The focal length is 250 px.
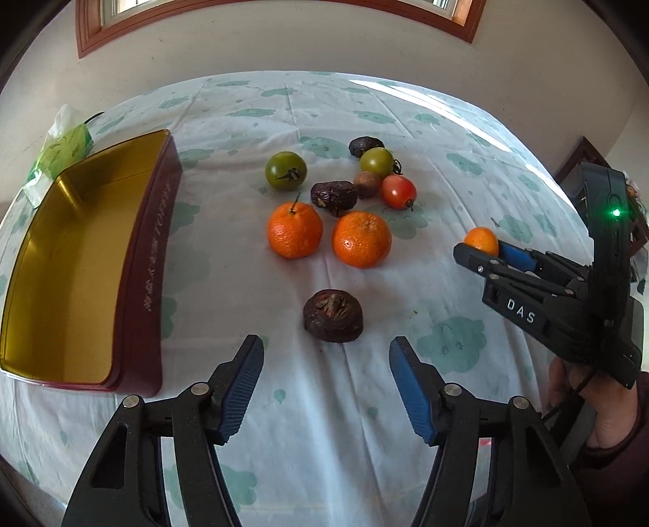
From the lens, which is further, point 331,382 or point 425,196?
point 425,196

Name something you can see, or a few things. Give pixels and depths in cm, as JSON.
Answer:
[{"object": "dark shrivelled oblong fruit", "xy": [333, 198], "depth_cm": 18.5}, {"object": "small brown fruit", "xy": [366, 183], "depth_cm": 21.0}, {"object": "dark brown wrinkled round fruit", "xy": [333, 315], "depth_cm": 14.4}, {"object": "red tomato", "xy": [398, 191], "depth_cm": 20.3}, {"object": "green tomato", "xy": [286, 170], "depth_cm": 19.2}]

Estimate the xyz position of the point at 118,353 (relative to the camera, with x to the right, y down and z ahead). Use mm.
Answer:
(-101, 39, 86)

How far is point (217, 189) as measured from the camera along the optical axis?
0.209 m

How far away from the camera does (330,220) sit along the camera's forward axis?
0.203 meters

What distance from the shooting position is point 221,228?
0.613 ft

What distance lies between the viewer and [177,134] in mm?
251

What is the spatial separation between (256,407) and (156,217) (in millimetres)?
151

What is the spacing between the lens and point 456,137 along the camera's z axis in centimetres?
34.6

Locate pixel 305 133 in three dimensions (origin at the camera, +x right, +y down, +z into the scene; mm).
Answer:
(-25, -173, 269)

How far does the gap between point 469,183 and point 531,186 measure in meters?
0.207

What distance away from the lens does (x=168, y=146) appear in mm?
174

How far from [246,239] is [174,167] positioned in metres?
0.113

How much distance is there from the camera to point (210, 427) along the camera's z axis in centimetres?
5.8

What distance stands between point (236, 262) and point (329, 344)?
0.289 feet

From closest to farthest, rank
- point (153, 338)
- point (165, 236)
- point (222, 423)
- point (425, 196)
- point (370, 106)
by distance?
point (222, 423), point (153, 338), point (165, 236), point (425, 196), point (370, 106)

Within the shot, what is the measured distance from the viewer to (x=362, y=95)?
374 millimetres

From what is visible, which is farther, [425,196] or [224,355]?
[425,196]
